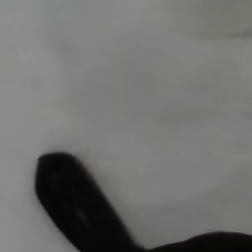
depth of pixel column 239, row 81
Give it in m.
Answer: 0.213 m.
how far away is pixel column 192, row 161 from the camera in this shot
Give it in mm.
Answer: 205 mm.
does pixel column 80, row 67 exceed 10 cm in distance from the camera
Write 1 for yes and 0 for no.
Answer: 1
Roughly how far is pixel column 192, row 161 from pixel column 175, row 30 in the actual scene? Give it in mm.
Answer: 43 mm.
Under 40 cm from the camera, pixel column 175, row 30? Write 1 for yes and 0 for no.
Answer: 1
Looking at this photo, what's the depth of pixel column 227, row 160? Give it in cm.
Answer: 20.6 cm.
